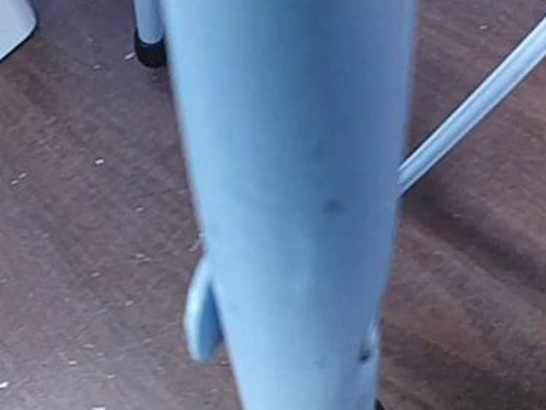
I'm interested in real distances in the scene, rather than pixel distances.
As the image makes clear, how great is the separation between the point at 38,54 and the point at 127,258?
17.2 centimetres

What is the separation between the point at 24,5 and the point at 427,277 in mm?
307

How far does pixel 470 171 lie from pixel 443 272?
0.164 ft

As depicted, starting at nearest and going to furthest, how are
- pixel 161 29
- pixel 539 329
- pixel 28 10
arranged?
pixel 539 329, pixel 161 29, pixel 28 10

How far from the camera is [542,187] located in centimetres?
19.8

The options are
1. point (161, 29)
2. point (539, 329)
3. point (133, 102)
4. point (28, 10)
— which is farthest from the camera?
point (28, 10)

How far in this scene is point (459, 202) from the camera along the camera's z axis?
0.662ft

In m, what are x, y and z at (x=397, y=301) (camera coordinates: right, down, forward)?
(0.048, 0.038, 0.187)

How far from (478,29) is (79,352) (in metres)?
0.259

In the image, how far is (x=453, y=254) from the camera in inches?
7.55

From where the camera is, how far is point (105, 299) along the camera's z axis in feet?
0.675

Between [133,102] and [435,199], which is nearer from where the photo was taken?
[435,199]

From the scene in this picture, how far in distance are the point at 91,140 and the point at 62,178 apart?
0.084 ft

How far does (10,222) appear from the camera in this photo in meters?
0.232

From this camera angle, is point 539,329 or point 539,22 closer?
point 539,329

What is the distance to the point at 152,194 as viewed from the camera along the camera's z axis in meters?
0.228

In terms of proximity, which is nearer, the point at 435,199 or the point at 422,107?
the point at 435,199

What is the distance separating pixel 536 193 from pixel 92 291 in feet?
0.657

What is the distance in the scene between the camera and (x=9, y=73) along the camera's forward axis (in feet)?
0.954

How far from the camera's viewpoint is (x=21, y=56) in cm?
29.7

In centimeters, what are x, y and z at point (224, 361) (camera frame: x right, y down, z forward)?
(-1.9, 6.1, 18.7)

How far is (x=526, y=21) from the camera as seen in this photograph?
247 mm

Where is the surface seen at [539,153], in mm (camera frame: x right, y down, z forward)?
(123, -22, 206)
